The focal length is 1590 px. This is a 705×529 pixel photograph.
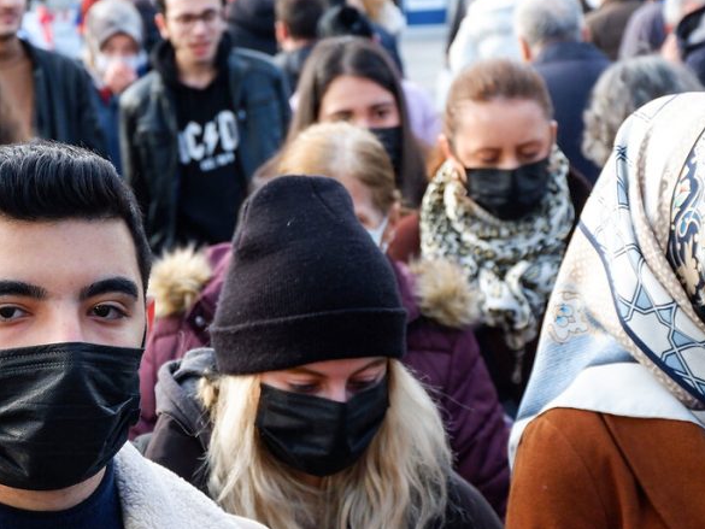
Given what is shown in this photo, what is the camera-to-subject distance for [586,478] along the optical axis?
2917mm

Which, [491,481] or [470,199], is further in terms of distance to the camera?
[470,199]

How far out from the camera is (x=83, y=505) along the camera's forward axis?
91.5 inches

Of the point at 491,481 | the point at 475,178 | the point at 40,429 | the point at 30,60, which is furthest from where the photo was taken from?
the point at 30,60

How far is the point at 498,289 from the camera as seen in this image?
4.61 metres

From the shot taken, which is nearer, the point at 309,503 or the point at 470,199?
the point at 309,503

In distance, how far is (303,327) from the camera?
10.6 feet

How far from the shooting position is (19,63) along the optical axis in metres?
6.86

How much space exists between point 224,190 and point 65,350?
4.65 meters

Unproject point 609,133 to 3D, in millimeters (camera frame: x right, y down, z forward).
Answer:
(912, -467, 5720)

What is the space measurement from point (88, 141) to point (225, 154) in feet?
2.08

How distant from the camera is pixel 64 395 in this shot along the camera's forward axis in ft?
7.36

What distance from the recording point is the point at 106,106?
9037 mm

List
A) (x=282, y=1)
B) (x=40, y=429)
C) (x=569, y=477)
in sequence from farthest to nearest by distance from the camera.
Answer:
(x=282, y=1)
(x=569, y=477)
(x=40, y=429)

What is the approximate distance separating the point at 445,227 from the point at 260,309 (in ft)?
5.20

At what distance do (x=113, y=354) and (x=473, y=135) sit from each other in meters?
2.62

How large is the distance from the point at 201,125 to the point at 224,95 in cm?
21

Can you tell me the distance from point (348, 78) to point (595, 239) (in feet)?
9.62

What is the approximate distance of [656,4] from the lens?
10459mm

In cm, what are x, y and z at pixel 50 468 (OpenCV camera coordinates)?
(-43, 29, 225)

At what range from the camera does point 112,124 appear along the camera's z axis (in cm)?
880

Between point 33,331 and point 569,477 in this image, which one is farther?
point 569,477

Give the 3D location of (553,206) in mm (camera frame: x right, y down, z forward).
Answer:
(599, -172, 4782)
